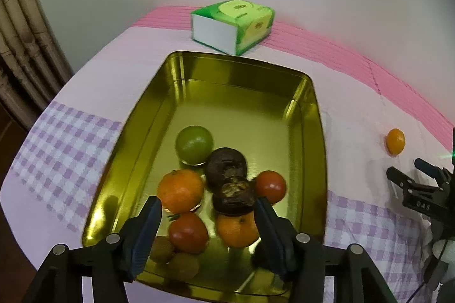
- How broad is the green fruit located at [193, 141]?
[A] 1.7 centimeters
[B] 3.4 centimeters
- [B] 3.4 centimeters
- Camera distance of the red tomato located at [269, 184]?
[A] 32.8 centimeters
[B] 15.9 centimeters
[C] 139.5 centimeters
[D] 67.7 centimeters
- [B] 15.9 centimeters
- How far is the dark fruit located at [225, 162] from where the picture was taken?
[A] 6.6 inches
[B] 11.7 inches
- [A] 6.6 inches
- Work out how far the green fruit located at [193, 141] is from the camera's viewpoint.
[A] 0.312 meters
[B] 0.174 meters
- [B] 0.174 meters
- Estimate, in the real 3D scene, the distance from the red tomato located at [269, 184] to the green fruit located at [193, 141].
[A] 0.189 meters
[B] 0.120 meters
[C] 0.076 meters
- [C] 0.076 meters
